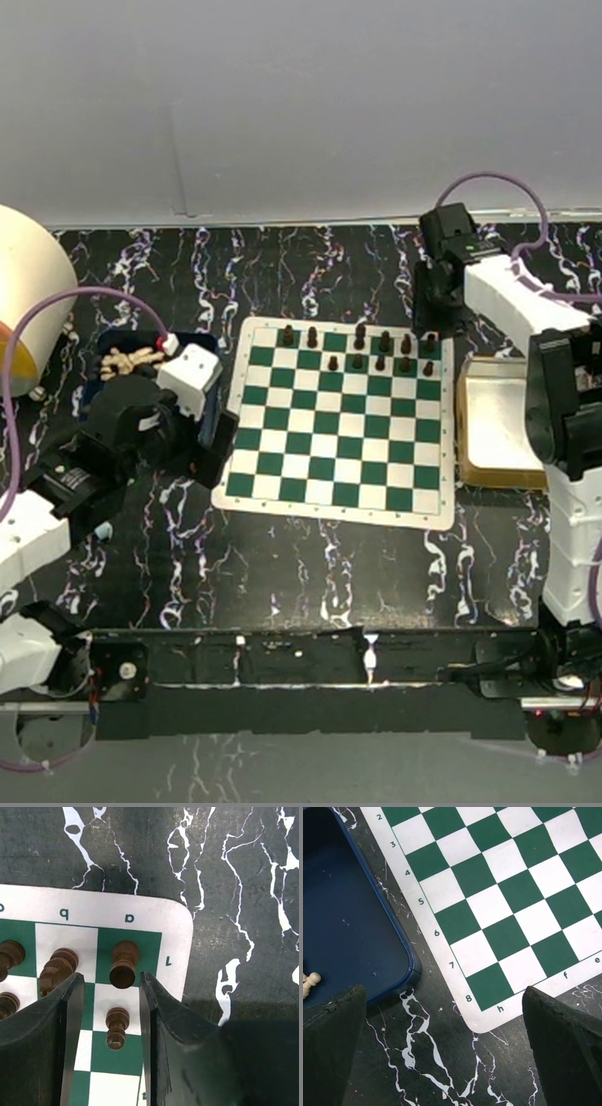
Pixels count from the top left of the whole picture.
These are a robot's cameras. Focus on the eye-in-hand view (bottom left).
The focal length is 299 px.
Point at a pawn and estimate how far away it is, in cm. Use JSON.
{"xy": [115, 1025], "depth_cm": 18.6}
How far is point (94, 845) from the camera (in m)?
0.157
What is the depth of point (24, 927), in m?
0.176
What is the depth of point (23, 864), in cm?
16.3
